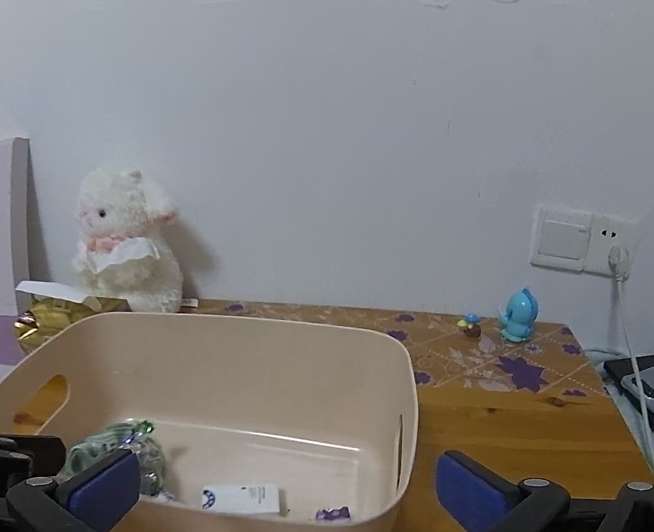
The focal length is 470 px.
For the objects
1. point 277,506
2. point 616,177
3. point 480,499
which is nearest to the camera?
point 480,499

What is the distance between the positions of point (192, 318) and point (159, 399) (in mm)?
98

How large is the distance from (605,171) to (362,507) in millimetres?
571

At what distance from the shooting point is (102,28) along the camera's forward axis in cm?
60.9

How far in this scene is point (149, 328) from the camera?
0.41 meters

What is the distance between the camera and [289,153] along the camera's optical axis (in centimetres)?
65.5

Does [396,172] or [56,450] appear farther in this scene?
[396,172]

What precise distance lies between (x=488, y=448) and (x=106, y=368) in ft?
1.25

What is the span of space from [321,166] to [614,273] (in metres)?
0.47

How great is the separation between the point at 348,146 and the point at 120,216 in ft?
1.05

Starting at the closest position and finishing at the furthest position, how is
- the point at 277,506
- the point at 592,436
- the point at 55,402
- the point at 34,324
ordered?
the point at 277,506, the point at 592,436, the point at 55,402, the point at 34,324

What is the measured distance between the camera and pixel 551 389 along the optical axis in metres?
0.51

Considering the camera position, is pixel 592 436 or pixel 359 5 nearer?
pixel 592 436

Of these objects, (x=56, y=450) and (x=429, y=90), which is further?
(x=429, y=90)

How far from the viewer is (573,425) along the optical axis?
44.4 cm

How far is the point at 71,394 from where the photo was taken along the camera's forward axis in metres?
0.38

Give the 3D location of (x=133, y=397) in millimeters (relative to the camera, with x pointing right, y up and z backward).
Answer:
(-192, -126, -431)

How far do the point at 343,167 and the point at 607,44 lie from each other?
43.7 centimetres

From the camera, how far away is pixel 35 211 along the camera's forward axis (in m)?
0.72

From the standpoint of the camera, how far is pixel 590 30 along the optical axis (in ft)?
1.77

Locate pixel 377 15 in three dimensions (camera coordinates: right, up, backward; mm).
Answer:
(72, 341, -578)

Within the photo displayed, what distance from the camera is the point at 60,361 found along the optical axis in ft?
1.21

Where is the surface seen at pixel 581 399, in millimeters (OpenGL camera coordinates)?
(305, -145, -489)
